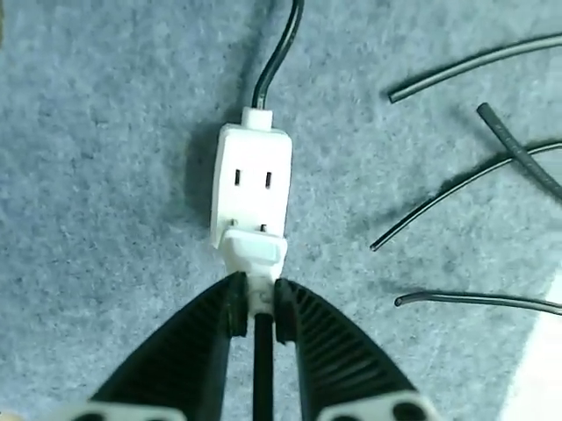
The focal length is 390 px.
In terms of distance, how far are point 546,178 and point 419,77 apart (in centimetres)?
7.9

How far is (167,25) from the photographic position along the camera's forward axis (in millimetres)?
145

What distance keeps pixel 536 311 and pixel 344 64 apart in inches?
6.72

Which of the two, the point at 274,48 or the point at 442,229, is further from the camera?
the point at 442,229

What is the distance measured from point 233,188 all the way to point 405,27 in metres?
0.092

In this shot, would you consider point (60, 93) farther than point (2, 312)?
No

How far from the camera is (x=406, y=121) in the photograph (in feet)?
0.556

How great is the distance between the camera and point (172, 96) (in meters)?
0.154

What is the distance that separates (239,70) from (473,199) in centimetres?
12.2

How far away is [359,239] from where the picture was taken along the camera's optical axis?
0.186 metres

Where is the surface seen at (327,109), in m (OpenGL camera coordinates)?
(0.015, 0.042, -0.163)

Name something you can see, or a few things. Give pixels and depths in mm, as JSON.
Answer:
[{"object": "white two-prong plug", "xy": [255, 251], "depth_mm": 135}, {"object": "white outlet block", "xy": [252, 180], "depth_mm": 150}]

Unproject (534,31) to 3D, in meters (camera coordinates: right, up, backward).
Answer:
(0.101, 0.074, -0.163)

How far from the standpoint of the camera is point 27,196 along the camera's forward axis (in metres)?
0.159

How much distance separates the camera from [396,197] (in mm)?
182

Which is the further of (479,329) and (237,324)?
(479,329)

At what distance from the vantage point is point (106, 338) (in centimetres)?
18.5

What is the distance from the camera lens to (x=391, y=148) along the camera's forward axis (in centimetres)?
17.3
